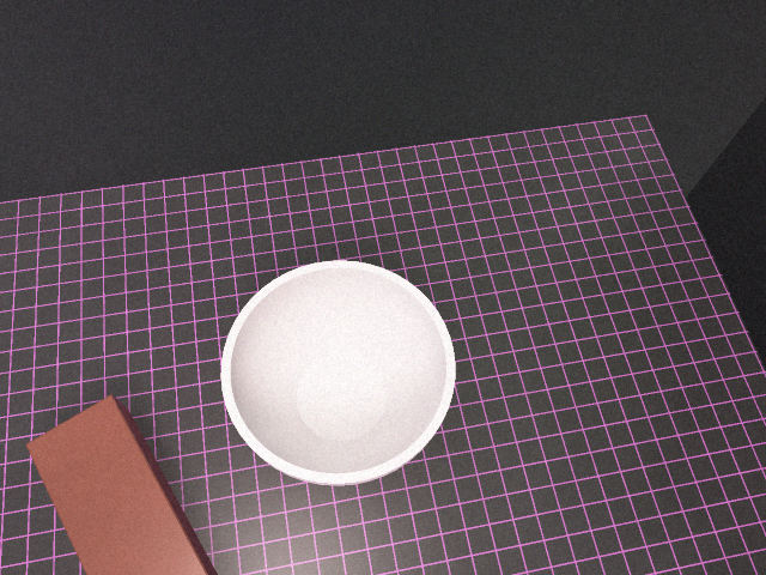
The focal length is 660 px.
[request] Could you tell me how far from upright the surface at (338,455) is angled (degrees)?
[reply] 41
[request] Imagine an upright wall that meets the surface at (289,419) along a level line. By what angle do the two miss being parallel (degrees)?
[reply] 45
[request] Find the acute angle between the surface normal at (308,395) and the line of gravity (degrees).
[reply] 0
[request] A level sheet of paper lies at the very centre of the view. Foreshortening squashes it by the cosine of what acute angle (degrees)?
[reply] 26
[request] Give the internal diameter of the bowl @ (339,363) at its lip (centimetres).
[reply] 11.5
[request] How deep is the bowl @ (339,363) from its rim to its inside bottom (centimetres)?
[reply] 5.9
